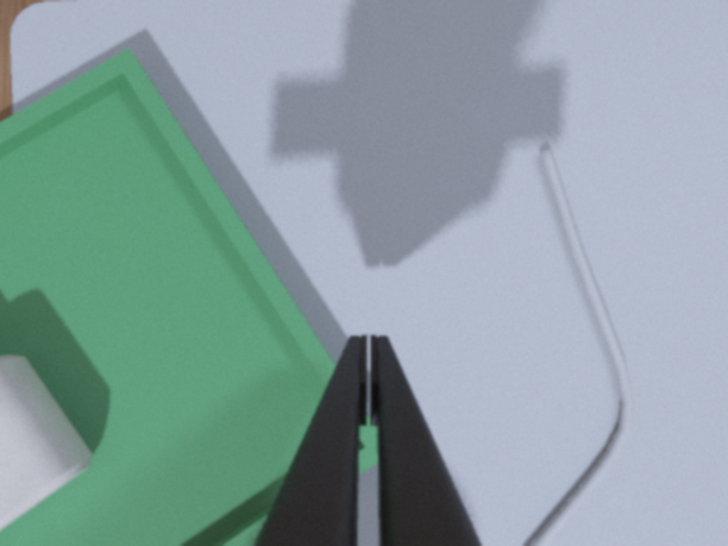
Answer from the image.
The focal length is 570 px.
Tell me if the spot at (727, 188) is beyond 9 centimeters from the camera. Yep.
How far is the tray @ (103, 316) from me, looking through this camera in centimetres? 17.7
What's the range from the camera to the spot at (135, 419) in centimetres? 17.6
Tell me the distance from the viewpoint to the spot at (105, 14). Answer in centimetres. 18.9
